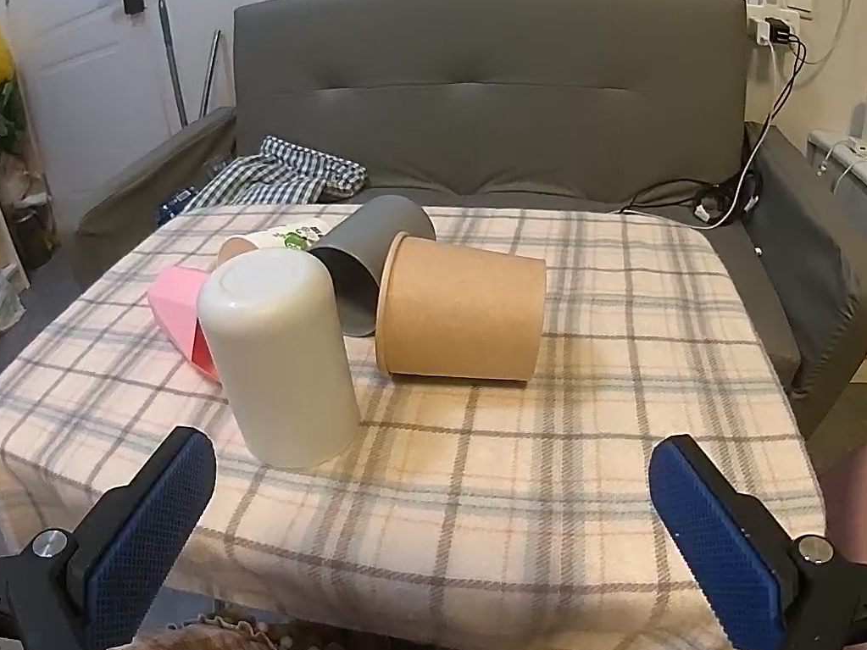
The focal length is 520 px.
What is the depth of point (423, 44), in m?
1.000
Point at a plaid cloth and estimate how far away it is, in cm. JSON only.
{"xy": [484, 519], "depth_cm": 22.9}
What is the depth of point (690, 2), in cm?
82.6
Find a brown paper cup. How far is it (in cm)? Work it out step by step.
Location: (460, 312)
Edges: (379, 302), (542, 318)
Size in the image = sqrt((542 - 379)**2 + (318 - 302)**2) = 164 px
Actual size ~ 8.6 cm
Distance = focal length * actual size / size in the image = 520 * 8.6 / 164 = 27.3 cm
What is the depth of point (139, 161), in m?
1.000
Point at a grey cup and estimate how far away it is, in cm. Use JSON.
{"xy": [357, 247], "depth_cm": 33.2}
